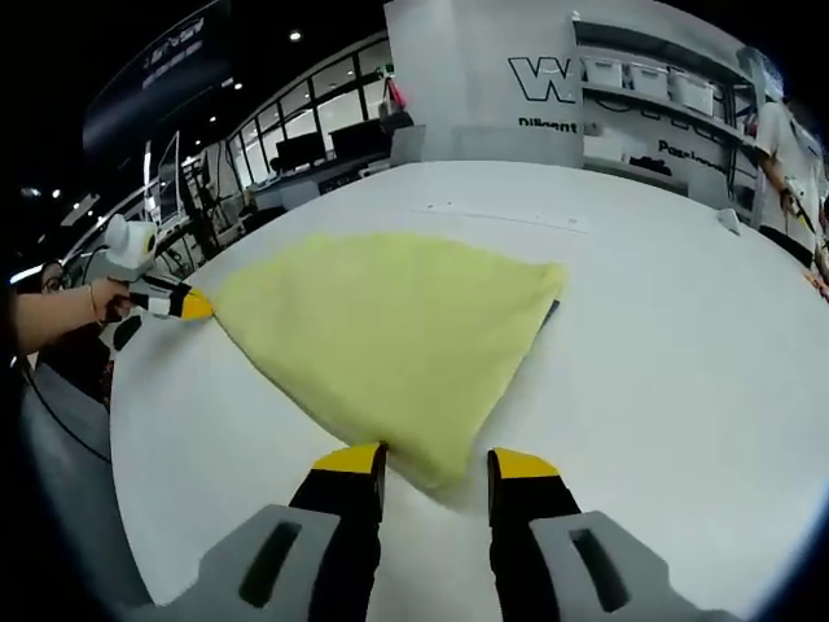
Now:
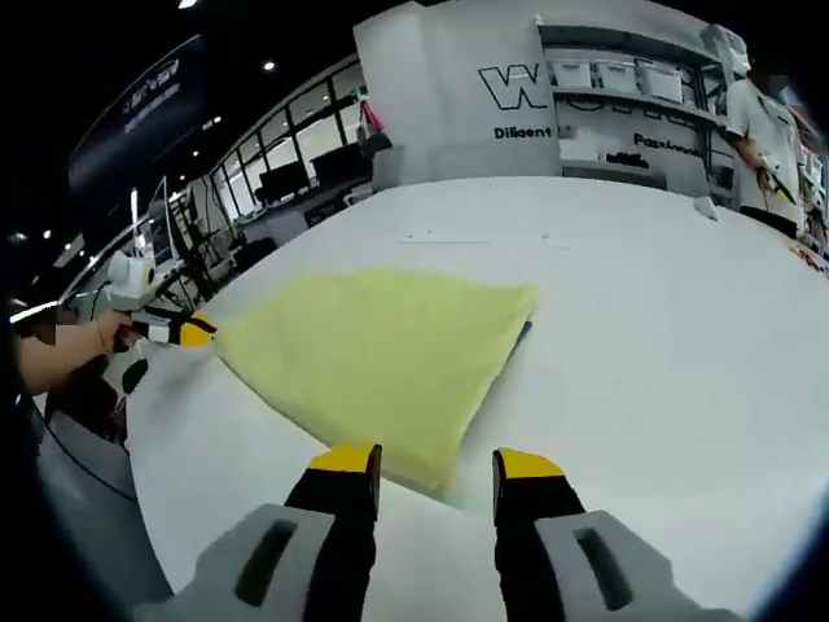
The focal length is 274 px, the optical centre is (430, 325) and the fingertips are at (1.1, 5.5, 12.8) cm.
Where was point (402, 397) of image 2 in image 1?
[412, 370]
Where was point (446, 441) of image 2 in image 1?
[460, 426]
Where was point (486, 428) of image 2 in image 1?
[508, 415]
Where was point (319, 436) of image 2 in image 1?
[314, 411]
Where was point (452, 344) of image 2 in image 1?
[473, 316]
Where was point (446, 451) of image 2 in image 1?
[460, 439]
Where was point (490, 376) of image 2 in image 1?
[516, 357]
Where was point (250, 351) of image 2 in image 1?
[247, 312]
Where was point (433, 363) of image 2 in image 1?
[450, 335]
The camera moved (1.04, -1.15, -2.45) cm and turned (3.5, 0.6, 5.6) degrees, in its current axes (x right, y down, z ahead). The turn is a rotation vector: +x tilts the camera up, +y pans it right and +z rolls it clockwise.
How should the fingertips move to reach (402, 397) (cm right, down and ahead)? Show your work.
Match in image 1: (412, 370)
Lens distortion: too large to triangulate
Depth ~ 18.7 cm
Right of the camera = (x - centre x) * depth / focal length = (402 - 430) * 18.7 / 274 = -1.9 cm
Down from the camera = (y - centre y) * depth / focal length = (397 - 325) * 18.7 / 274 = 4.9 cm
From the fingertips = (right, down, depth) - fingertips = (-1.9, 4.9, 18.7) - (1.1, 5.5, 12.8) = (-3.0, -0.6, 5.9) cm
Would closing now pinch that exact spot? no
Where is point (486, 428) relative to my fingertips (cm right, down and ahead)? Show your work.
Match in image 1: (508, 415)
Lens distortion: small
Without the rotation = (508, 415) rotated by (-3.5, -0.6, -5.6) degrees = (516, 425)
Parallax in x = 516 - 486 = 30 px
Pixels from centre = 516 - 430 = 86 px
Depth = (focal length * move right - pixels from centre * move ahead) / parallax = (274 * 1.04 - 86 * (-2.45)) / 30 = (284.96 - (-210.7)) / 30 = 495.66 / 30 = 16.5 cm
Right of the camera ~ 3.6 cm
Down from the camera ~ 6.6 cm
From the fingertips = (right, down, depth) - fingertips = (3.6, 6.6, 16.5) - (1.1, 5.5, 12.8) = (2.5, 1.1, 3.7) cm
Would closing now pinch that exact spot? no
